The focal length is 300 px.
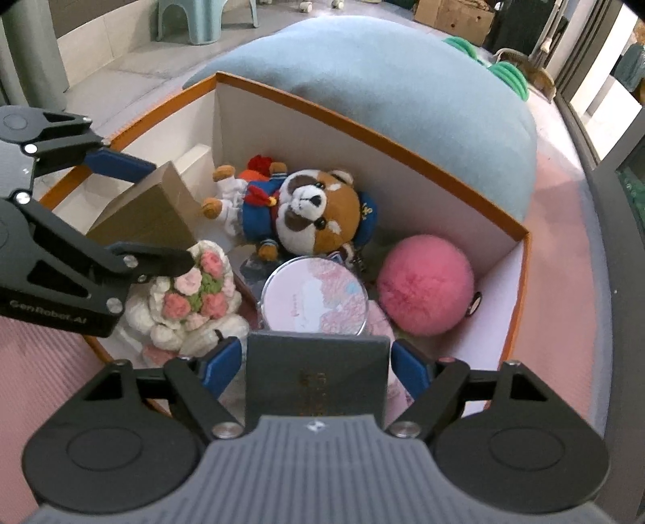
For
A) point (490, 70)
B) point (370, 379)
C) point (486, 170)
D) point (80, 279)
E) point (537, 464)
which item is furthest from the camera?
point (490, 70)

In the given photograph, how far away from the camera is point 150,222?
0.15 m

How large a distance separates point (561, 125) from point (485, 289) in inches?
30.16

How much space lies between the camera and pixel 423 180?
0.617 feet

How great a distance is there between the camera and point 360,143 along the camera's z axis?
7.52 inches

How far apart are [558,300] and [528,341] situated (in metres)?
0.09

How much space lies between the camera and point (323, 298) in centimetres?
18.6

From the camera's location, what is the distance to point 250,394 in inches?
5.52

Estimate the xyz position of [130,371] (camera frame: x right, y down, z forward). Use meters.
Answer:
(-0.061, 0.028, 0.075)

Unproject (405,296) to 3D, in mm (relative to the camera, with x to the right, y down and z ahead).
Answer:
(53, 11, 202)

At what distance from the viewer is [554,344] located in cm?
26.9

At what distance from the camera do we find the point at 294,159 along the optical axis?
0.22 metres

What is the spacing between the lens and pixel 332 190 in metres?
0.20

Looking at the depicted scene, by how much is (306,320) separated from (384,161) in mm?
118

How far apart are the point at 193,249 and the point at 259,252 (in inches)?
2.17

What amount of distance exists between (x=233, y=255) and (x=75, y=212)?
126mm

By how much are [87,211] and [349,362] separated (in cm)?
19.8

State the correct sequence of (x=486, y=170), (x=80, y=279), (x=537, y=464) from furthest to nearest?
(x=486, y=170)
(x=80, y=279)
(x=537, y=464)

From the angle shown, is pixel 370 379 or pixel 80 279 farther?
pixel 370 379

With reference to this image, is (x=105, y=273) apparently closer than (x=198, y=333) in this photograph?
Yes

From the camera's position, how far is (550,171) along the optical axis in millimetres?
419

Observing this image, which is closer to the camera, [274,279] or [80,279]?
[80,279]

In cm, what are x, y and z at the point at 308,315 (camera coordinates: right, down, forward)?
(-1.2, 2.1, 18.0)
